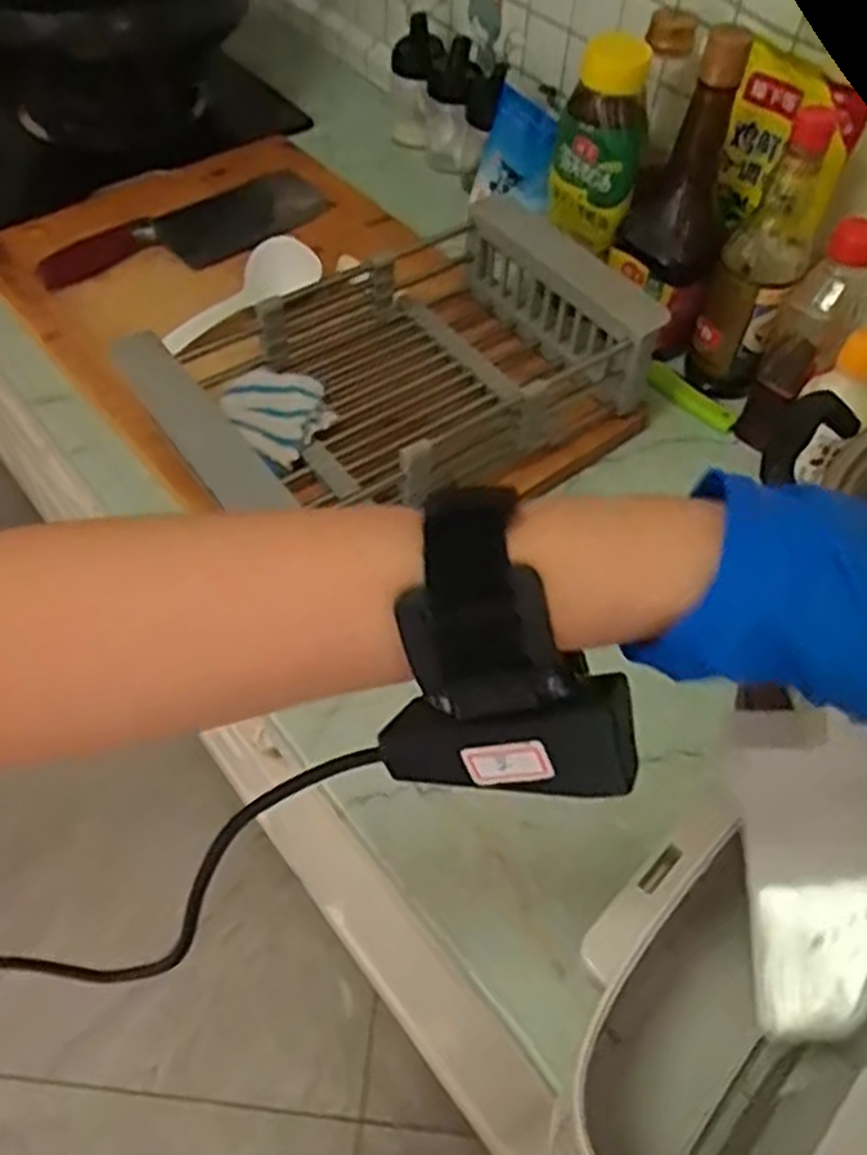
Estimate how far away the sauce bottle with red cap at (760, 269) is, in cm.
71.3
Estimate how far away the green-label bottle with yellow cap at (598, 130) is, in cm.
73.0
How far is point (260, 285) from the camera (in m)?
0.765
